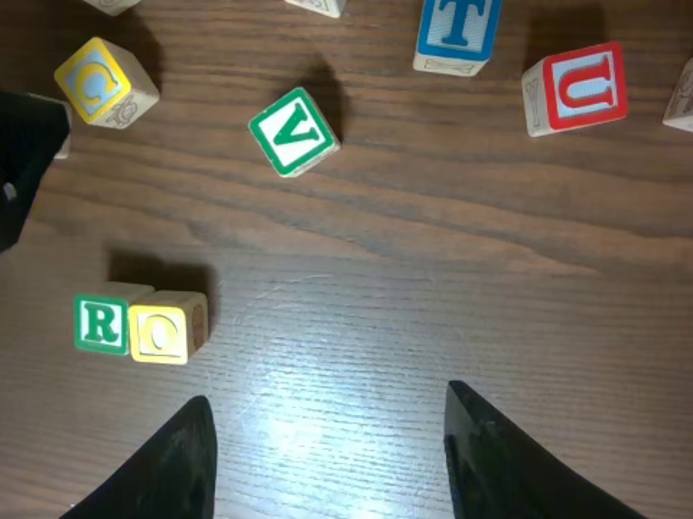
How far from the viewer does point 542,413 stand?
0.822ft

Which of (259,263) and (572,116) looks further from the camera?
(259,263)

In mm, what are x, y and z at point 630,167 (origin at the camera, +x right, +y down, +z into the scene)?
(132, -43, 227)

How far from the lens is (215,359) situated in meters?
0.26

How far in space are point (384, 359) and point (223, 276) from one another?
9.8 cm

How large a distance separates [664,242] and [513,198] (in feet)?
0.24

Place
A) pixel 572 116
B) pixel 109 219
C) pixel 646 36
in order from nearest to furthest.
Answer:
1. pixel 572 116
2. pixel 646 36
3. pixel 109 219

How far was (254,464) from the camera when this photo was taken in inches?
10.66

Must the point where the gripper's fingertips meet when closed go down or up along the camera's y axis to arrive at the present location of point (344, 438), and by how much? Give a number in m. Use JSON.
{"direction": "down", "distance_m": 0.066}

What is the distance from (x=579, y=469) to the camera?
254 millimetres

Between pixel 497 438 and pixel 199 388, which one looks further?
pixel 199 388

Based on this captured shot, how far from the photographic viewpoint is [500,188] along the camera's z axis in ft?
0.76

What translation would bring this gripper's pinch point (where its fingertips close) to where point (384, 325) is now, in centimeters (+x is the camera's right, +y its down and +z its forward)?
(2.6, 0.0, 15.5)

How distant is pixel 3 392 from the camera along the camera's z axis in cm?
27.8

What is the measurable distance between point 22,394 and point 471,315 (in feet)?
0.90

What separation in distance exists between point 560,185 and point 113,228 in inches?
9.23

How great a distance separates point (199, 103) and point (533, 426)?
243mm

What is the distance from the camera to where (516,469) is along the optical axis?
6.3cm

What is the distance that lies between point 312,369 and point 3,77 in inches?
9.24

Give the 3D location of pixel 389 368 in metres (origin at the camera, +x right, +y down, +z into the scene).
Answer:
(0.022, 0.058, 0.254)

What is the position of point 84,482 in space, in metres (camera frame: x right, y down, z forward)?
(-0.166, 0.141, 0.284)

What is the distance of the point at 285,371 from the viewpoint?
0.850 feet

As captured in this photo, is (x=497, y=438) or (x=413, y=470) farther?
(x=413, y=470)

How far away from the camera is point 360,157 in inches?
9.28

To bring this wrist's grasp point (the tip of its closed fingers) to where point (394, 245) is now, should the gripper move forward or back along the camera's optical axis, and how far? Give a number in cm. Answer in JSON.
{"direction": "forward", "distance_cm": 14.7}

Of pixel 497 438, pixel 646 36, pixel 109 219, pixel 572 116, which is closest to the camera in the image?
pixel 497 438

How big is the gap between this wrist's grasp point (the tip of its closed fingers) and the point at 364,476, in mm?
193
